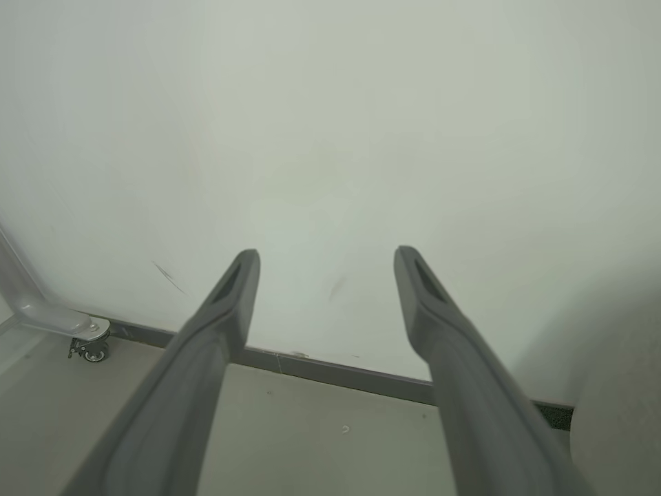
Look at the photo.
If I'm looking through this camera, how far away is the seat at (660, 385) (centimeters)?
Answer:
21.4 centimeters.
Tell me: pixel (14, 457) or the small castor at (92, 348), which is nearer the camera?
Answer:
Pixel (14, 457).
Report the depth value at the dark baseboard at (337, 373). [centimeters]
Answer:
49.5 centimeters.
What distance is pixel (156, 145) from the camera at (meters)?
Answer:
0.357 meters.
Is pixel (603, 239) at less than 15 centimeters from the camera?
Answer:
No.
